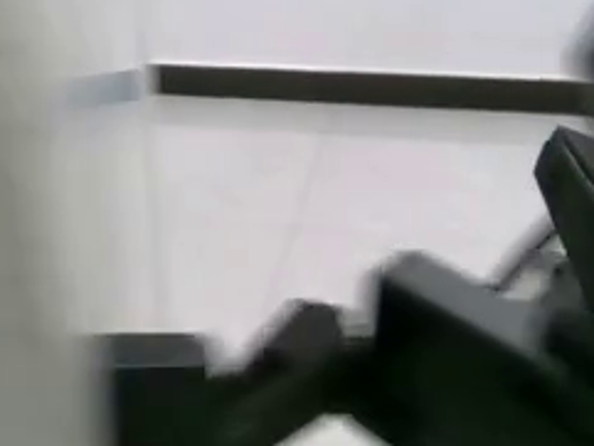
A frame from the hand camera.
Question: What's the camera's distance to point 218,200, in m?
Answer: 1.714 meters.

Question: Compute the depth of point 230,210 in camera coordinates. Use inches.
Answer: 67.1 inches.

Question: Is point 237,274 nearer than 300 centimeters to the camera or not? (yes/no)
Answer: Yes.

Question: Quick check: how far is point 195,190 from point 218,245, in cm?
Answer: 18.6 centimeters.

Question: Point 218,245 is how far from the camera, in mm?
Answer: 1589 millimeters.

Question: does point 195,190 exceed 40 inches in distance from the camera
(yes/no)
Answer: Yes.

